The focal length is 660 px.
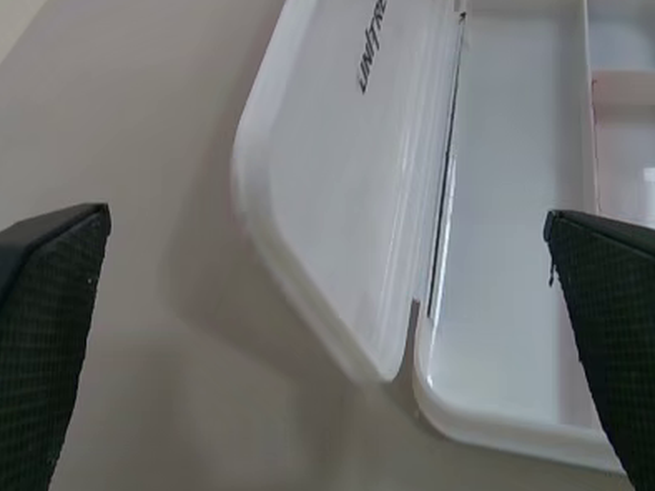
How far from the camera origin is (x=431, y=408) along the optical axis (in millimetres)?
167

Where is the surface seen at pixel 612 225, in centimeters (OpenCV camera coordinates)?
(3.9, -0.3, 9.2)

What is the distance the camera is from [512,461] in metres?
0.163

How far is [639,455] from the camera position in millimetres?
81

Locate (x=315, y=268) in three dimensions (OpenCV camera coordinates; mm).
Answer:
(-2, 4, 122)

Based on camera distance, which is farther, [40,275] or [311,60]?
[311,60]

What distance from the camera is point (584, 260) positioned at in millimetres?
94

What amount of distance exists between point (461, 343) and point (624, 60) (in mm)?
127

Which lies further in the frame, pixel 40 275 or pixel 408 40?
pixel 408 40

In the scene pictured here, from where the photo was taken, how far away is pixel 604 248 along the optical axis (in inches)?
3.46

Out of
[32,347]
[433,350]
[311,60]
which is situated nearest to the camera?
[32,347]

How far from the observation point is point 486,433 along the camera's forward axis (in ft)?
0.540

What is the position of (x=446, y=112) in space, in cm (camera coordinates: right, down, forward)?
(3.8, -4.3, 20.9)

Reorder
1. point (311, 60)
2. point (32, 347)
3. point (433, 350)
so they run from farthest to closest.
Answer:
point (433, 350), point (311, 60), point (32, 347)

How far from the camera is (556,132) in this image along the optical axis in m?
0.216

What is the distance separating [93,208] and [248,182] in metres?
0.025

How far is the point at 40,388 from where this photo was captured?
2.92 inches

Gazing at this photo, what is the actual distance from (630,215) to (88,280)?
0.163 metres

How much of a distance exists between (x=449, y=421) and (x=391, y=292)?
0.119ft

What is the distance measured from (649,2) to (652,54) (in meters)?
0.026

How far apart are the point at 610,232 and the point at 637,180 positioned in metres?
0.131

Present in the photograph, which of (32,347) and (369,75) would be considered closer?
(32,347)

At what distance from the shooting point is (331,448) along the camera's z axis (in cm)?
17.3
